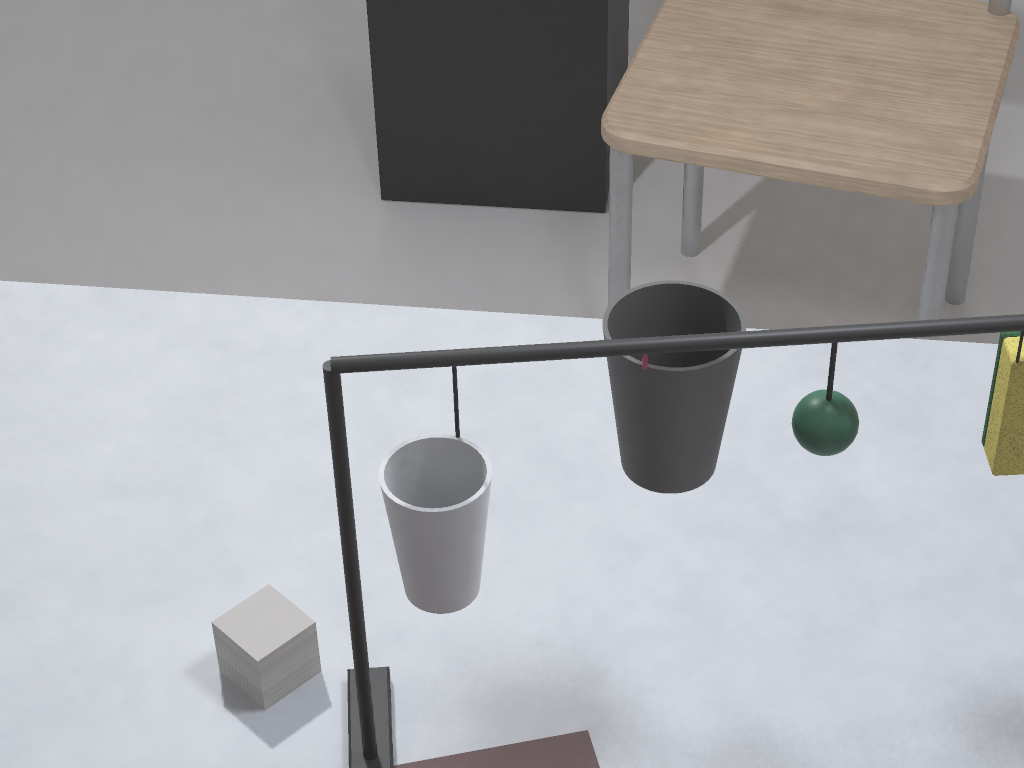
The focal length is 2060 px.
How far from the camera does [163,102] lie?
3.295m

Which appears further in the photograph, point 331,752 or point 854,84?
point 854,84

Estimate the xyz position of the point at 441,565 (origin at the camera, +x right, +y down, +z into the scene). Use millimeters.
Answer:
(-41, 106, 1204)

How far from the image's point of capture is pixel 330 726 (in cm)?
143.7

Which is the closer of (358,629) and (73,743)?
(358,629)

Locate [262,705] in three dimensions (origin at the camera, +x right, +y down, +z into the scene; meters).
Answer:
(-0.175, 0.226, 1.448)

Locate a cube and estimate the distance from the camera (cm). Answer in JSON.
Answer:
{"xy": [267, 646], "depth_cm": 142.6}

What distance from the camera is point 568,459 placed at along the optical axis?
1.640 m

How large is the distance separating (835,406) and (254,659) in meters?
0.456

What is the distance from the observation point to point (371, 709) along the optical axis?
136.4cm

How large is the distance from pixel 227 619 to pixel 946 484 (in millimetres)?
570

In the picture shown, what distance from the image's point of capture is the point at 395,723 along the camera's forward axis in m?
1.438

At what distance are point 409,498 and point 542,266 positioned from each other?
1737 mm

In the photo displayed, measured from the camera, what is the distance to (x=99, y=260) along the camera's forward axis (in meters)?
2.982

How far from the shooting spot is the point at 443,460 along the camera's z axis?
48.21 inches

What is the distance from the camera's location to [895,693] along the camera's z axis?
1450 millimetres

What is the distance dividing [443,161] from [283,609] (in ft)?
5.376

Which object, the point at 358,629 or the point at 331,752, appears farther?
the point at 331,752
